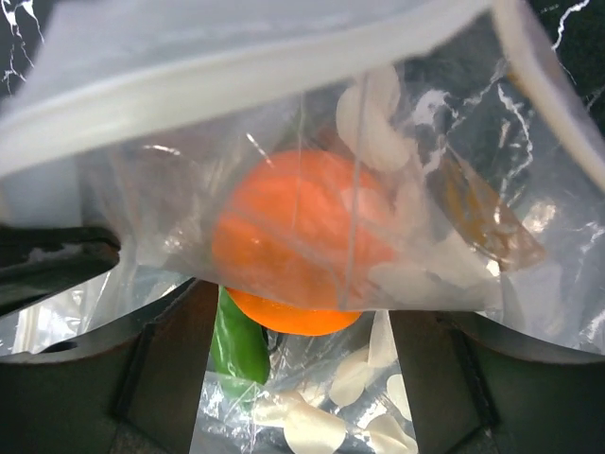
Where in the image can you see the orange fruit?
[293, 246]

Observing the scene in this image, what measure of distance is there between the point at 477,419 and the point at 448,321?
0.080 ft

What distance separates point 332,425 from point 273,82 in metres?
0.21

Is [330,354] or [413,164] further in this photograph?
[330,354]

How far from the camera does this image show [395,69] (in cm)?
16.3

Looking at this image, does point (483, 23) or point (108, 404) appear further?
point (483, 23)

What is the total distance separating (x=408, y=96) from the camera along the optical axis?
0.545ft

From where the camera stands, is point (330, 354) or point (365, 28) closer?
point (365, 28)

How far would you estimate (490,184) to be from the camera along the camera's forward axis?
0.570ft

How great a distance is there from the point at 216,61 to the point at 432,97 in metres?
0.10

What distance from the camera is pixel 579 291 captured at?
18.4 cm

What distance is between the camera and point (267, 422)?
241mm

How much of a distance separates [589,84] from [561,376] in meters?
0.16

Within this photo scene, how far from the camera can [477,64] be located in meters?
0.16

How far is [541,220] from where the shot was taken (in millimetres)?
175

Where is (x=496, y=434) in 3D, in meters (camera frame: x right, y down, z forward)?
(0.035, 0.037, 0.067)

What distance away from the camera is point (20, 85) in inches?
7.74

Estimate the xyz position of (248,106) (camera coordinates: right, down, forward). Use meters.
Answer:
(-0.027, -0.059, 0.174)

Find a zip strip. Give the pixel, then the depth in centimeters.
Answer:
[236, 86], 17.4 centimeters

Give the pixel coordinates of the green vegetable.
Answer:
(238, 344)
